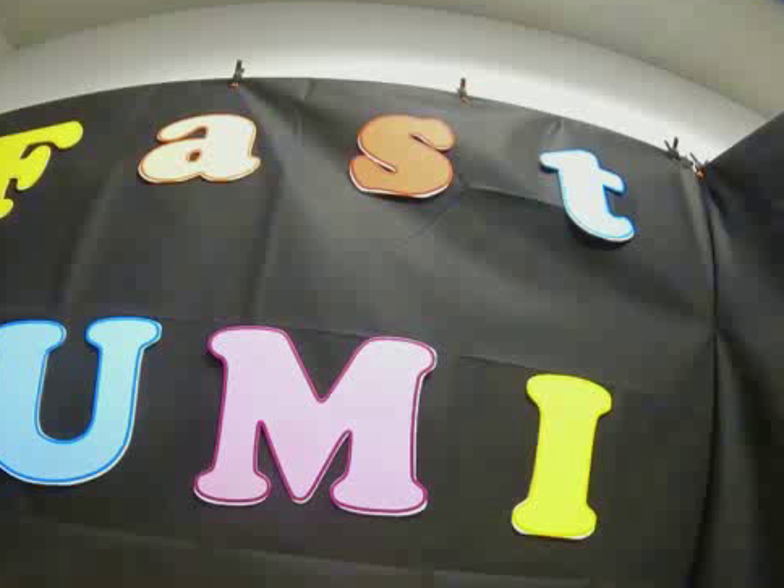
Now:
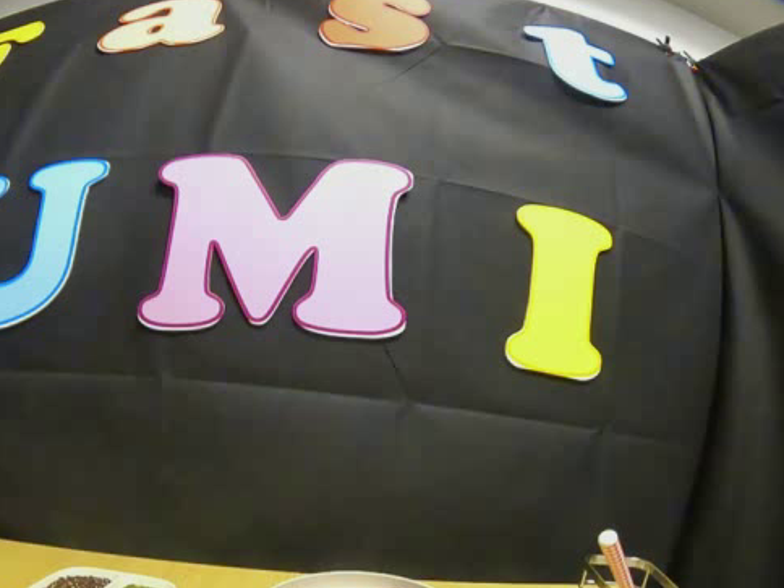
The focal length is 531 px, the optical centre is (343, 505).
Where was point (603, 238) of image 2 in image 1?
[603, 401]
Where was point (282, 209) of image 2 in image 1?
[321, 391]
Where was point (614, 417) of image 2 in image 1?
[605, 568]
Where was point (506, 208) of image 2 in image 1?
[517, 378]
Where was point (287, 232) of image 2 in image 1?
[325, 414]
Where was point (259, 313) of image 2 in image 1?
[301, 492]
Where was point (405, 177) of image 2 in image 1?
[429, 355]
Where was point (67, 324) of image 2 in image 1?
[125, 479]
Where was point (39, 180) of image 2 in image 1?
[95, 334]
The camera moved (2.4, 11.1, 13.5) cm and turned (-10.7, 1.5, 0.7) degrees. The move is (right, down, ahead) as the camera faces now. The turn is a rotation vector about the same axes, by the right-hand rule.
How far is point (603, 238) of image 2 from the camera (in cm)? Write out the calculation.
Same point in image 1: (603, 401)
Lens distortion: too large to triangulate
Estimated depth: about 64.7 cm
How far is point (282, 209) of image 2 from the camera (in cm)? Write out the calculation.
Same point in image 1: (321, 391)
Lens distortion: too large to triangulate
Estimated depth: about 60.7 cm
